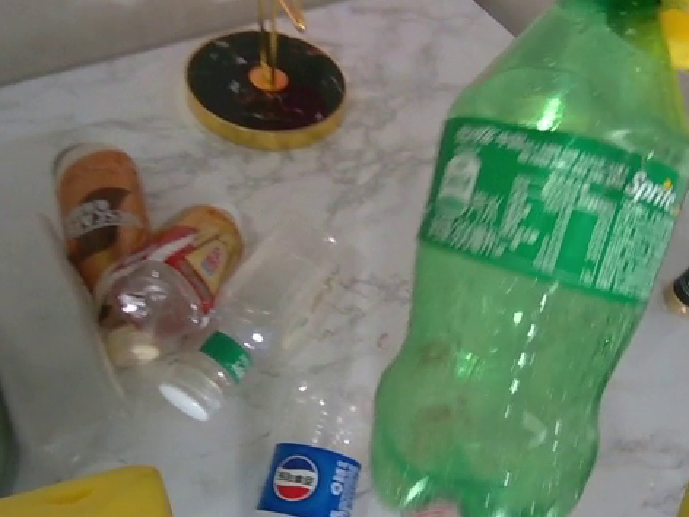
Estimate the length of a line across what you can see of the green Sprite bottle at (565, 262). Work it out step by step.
Physical span ≈ 5.5 cm
Edge pixels: (425, 216), (651, 291)
Apparent span = √((651 - 425)² + (291 - 216)²) = 238 px
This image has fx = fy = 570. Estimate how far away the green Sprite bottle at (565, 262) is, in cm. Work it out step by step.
Distance from the camera = focal length · physical span / apparent span = 570 · 5.5 / 238 = 13.2 cm
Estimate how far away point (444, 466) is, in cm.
13.1
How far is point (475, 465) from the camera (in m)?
0.129
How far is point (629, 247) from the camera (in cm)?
12.3
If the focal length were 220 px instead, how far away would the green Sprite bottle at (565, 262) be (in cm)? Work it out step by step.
Distance from the camera = focal length · physical span / apparent span = 220 · 5.5 / 238 = 5.1 cm
